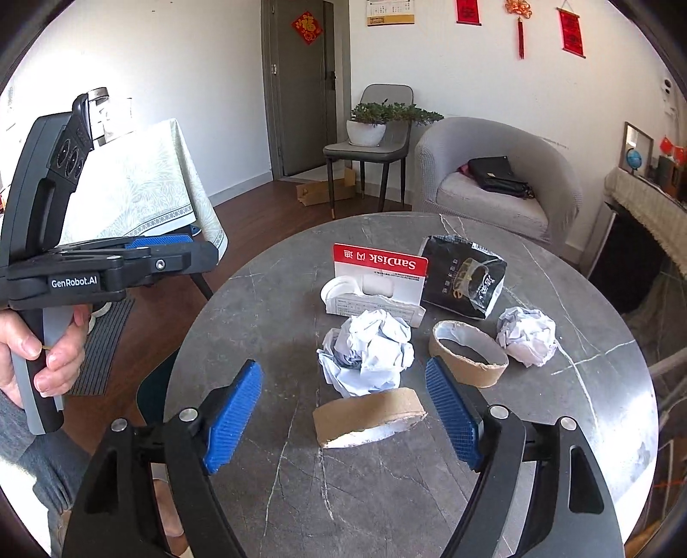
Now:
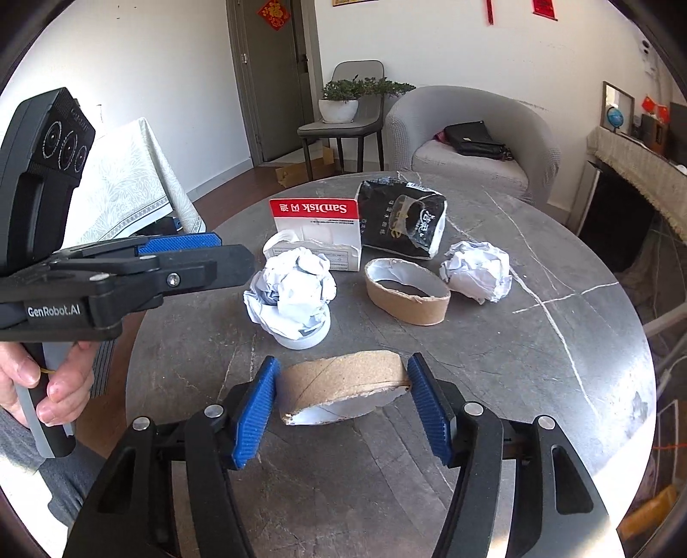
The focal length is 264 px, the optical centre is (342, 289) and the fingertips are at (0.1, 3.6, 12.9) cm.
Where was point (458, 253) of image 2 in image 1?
[517, 323]
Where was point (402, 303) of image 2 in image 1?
[464, 367]
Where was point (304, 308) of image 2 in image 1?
[385, 375]
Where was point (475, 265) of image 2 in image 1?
[531, 335]
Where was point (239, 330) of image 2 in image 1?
[300, 382]
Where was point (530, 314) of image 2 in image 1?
[565, 375]
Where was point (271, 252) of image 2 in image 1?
[334, 302]
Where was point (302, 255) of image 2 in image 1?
[384, 320]
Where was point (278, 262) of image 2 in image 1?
[360, 326]
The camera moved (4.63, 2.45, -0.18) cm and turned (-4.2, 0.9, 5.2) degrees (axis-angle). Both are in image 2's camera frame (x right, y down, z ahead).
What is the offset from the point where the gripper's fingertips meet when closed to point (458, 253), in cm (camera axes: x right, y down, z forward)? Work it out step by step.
Same point in image 1: (517, 323)
Lens distortion: too large to triangulate
Estimated depth ≈ 15.8 cm
Right of the camera ≈ 7.5 cm
Down from the camera ≈ -2.3 cm
From the fingertips = (right, down, depth) - fingertips = (7.5, -2.3, 15.8) - (0.1, 3.6, 12.9) = (7.4, -5.9, 2.9) cm
Between the fingers? no
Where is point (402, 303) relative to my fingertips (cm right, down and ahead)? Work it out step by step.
Same point in image 1: (464, 367)
Lens distortion: too large to triangulate
Estimated depth ≈ 16.1 cm
Right of the camera = (x - centre x) × depth / focal length = (402 - 342) × 16.1 / 264 = 3.7 cm
Down from the camera = (y - centre y) × depth / focal length = (303 - 289) × 16.1 / 264 = 0.9 cm
From the fingertips = (right, down, depth) - fingertips = (3.7, 0.9, 16.1) - (0.1, 3.6, 12.9) = (3.6, -2.7, 3.2) cm
Between the fingers? no
